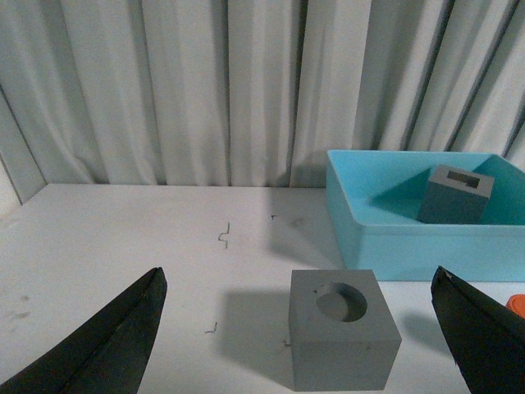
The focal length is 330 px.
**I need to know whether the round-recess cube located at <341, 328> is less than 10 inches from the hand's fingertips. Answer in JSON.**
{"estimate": true}

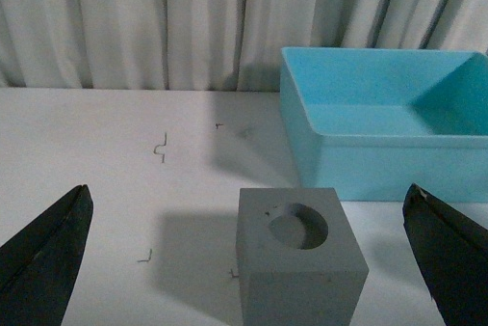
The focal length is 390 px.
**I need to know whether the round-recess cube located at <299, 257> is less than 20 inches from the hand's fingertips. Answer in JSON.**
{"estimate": true}

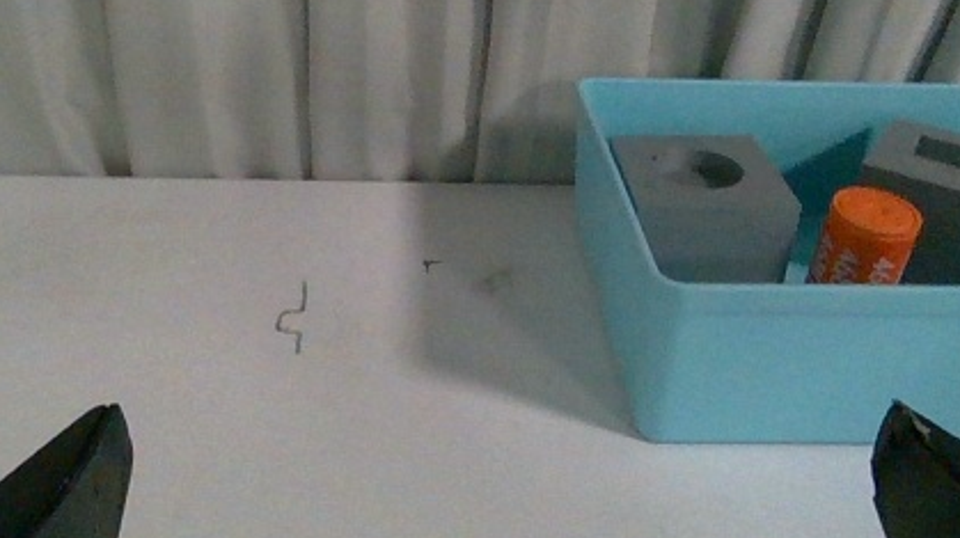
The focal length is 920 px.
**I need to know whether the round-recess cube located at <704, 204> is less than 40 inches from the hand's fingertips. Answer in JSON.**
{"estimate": true}

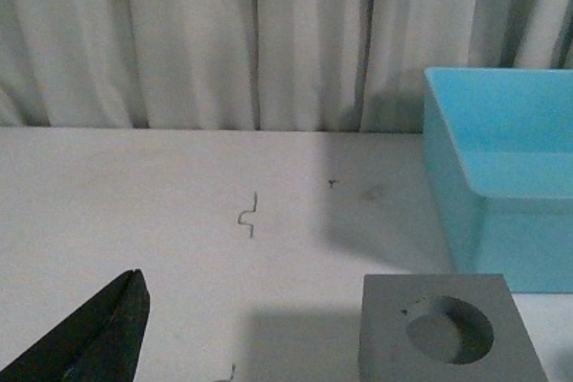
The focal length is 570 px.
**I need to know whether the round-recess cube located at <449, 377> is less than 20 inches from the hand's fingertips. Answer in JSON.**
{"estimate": true}

